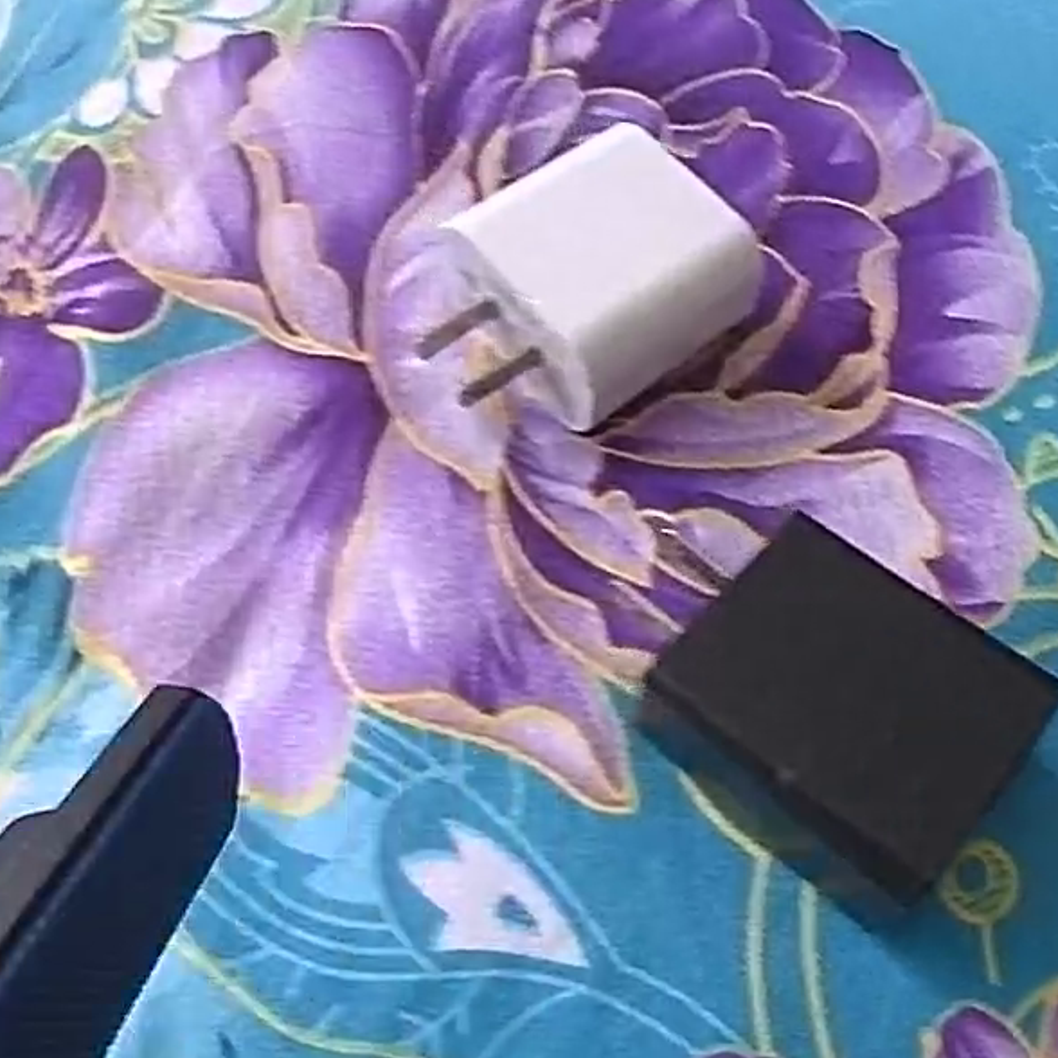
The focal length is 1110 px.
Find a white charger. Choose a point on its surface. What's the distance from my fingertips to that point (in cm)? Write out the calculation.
Where the fingertips would meet: pixel (686, 660), depth ≈ 13.1 cm
White charger: pixel (601, 268), depth ≈ 18.7 cm
Ahead = object depth − fingertip depth = 18.7 − 13.1 = 5.6 cm
Right of the fingertips ≈ -1.5 cm
Down from the fingertips ≈ -5.2 cm
Straight-line distance = √(ahead² + right² + down²) = √(5.6² + (-1.5)² + (-5.2)²) = 7.8 cm
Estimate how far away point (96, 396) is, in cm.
18.2
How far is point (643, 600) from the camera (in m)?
0.180
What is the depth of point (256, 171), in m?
0.215
